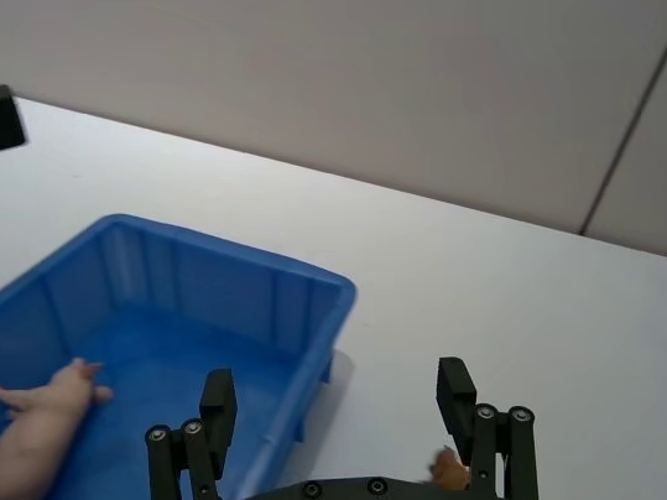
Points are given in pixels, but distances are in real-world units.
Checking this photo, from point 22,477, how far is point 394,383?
0.699 feet

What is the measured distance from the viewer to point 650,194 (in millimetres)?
468

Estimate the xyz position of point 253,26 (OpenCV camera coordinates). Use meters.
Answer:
(-0.084, -0.233, 0.505)

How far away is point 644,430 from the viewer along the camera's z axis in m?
0.31

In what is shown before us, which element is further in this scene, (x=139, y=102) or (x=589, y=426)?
(x=139, y=102)

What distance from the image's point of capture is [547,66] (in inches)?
17.22

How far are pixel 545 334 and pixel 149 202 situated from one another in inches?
14.67

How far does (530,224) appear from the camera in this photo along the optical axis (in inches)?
19.83

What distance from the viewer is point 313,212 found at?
0.49 metres

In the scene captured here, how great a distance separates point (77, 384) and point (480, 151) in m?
0.41

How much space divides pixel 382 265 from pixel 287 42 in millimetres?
257

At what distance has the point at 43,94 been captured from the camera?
63.7 centimetres

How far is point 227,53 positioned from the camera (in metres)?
0.53

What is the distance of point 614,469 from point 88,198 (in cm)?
47.7

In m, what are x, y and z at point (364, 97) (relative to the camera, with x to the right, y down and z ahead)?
(0.032, -0.159, 0.509)

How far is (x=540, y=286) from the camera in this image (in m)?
0.42

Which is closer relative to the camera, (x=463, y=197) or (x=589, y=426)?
(x=589, y=426)

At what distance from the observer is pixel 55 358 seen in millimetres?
294

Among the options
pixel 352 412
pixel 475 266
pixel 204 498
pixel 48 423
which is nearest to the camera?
pixel 204 498

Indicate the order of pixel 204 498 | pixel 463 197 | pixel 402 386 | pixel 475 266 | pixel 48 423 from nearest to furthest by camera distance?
pixel 204 498
pixel 48 423
pixel 402 386
pixel 475 266
pixel 463 197

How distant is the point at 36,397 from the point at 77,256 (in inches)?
3.42

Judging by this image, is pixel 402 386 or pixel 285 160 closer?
pixel 402 386

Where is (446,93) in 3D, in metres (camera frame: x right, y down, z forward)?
(0.110, -0.154, 0.480)
